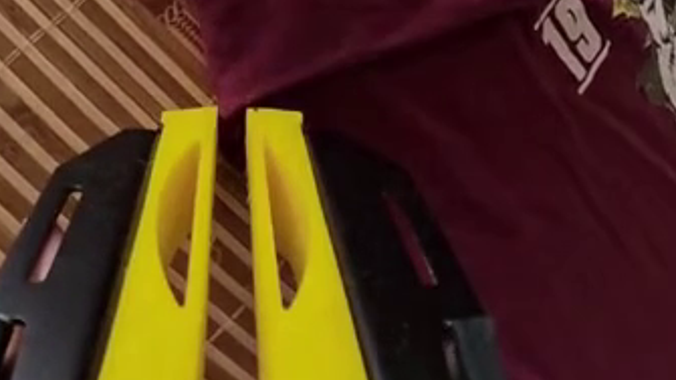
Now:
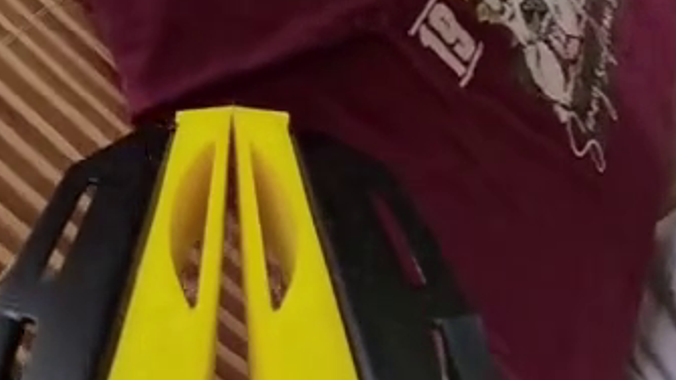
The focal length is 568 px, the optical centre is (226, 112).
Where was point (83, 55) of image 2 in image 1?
[127, 52]
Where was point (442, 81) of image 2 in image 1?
[558, 87]
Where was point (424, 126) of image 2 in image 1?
[527, 142]
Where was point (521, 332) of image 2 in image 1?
[592, 373]
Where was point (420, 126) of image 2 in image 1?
[522, 142]
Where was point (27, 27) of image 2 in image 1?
[60, 18]
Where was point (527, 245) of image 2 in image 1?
[619, 280]
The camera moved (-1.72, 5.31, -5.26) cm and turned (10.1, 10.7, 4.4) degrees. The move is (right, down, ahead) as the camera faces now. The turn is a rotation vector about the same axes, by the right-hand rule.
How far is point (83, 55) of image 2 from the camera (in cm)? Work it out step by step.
Match in image 1: (127, 52)
Lens distortion: small
Corrected for the turn = (127, 52) rotated by (-10.1, -10.7, -4.4) degrees = (12, 165)
Disparity in y = 165 - 55 = 110 px
Pixels from centre = 165 - 112 = 53 px
Depth = (focal length * move down - pixels from centre * move ahead) / disparity = (568 * 5.31 - 53 * (-5.26)) / 110 = (3016.08 - (-278.78)) / 110 = 3294.86 / 110 = 30.0 cm
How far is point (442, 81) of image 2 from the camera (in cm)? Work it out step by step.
Match in image 1: (558, 87)
Lens distortion: too large to triangulate
Depth ~ 39.9 cm
